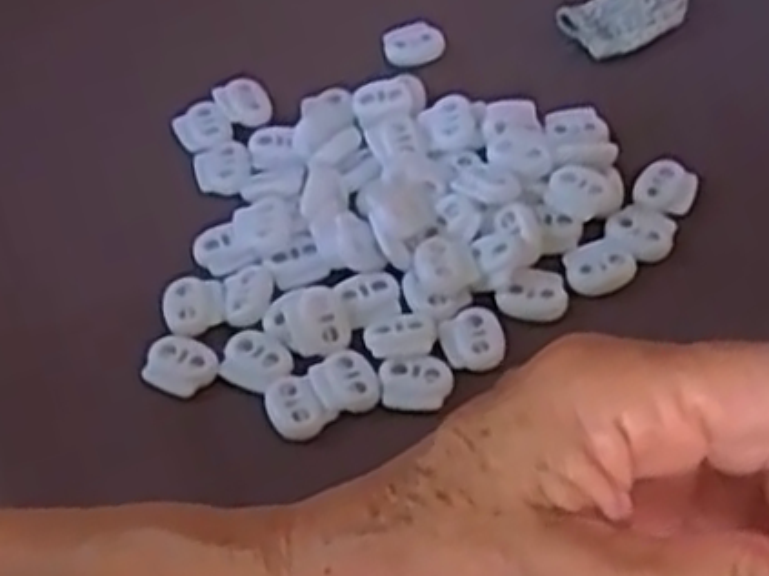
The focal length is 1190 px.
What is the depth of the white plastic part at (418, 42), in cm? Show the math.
Opposite edges: (382, 44), (446, 44)
Actual size ≈ 2.4 cm
Apparent size = 446 - 382 = 64 px
Depth = focal length × actual size / apparent size = 1190 × 2.4 / 64 = 44.6 cm
